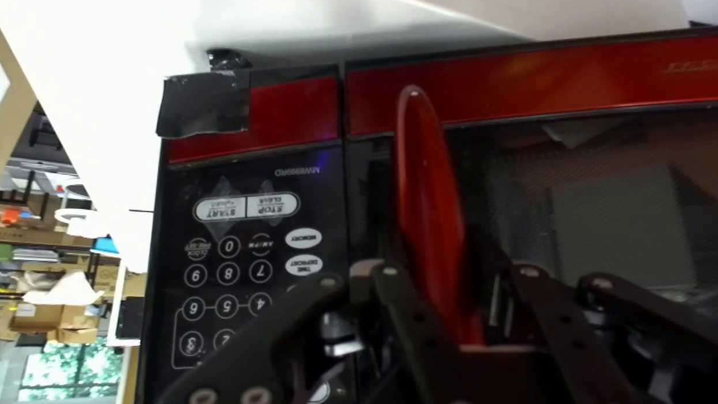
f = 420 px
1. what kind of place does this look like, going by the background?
It looks like a cluttered indoor workspace or storage area with shelves and cardboard boxes.
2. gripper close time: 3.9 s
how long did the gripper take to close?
3.9 s
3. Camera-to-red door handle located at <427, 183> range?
16.9 cm.
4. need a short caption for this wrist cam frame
Robot gripper reaching for an upside-down microwave's handle
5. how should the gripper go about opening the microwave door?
Get a firm hold on the red vertical handle and pull it slowly away from the door.
